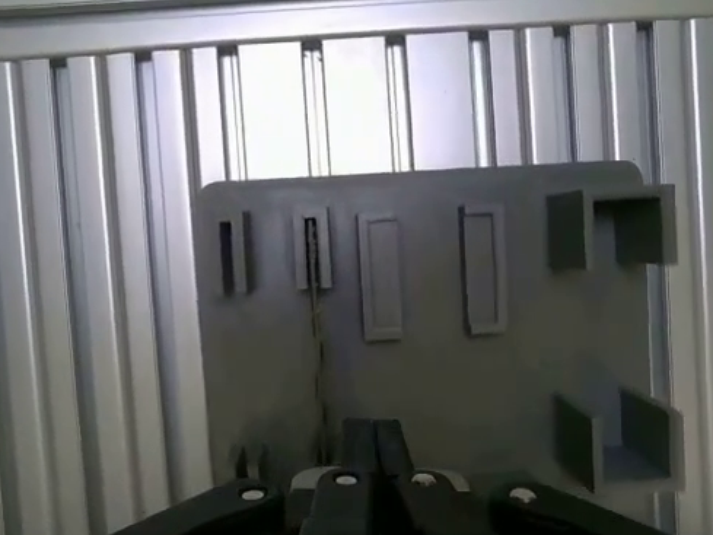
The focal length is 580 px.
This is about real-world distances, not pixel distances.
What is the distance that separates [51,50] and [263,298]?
0.154 m

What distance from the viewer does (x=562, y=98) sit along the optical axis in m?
0.280

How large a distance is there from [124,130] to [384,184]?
4.92 inches

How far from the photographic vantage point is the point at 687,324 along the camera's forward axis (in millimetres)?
285

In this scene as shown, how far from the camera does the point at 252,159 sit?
26.9 cm

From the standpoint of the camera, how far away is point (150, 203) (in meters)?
0.268

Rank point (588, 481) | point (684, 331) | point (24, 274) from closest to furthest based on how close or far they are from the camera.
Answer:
point (588, 481) < point (24, 274) < point (684, 331)

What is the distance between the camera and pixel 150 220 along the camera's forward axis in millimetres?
268

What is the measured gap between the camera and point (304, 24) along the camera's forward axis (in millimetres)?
268

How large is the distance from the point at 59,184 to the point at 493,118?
0.209 metres

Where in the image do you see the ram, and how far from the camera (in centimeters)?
(320, 340), 26.6 centimeters

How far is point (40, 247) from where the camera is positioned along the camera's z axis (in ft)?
0.864

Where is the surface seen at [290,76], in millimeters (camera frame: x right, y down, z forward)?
(-31, -90, 269)

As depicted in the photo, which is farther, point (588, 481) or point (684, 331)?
point (684, 331)

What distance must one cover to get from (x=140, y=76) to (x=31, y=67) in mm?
51

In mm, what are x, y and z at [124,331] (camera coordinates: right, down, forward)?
(-110, 30, 267)

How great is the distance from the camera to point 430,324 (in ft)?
0.878

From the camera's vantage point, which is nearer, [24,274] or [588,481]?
[588,481]
